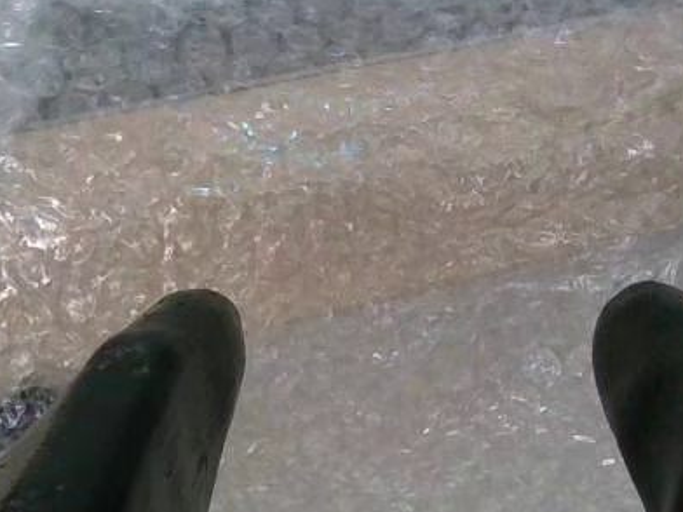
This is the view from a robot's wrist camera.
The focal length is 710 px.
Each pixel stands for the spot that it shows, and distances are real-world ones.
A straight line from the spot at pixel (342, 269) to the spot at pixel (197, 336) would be 76 millimeters long.
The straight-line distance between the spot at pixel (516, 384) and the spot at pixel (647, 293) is 89 millimeters.
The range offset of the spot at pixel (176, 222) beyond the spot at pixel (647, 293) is 57 millimeters.
